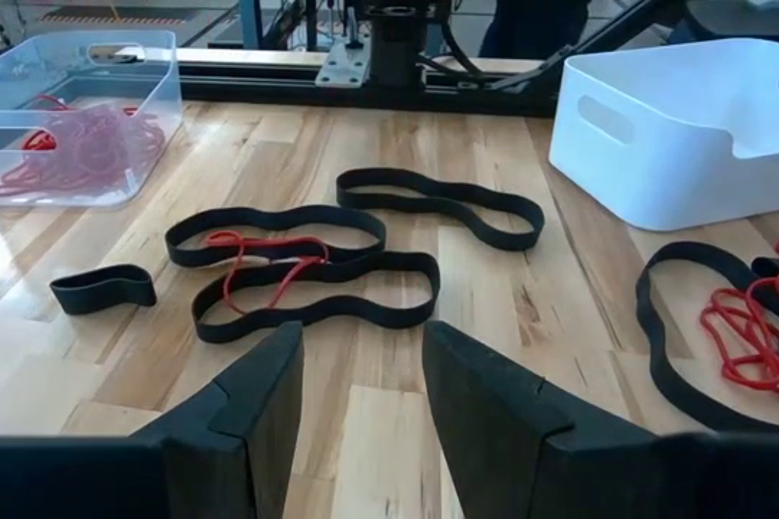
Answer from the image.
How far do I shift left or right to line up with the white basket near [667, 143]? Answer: Right by 19.8 centimetres
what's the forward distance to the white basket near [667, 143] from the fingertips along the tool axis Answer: 19.5 centimetres
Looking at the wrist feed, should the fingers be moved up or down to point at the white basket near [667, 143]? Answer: Up
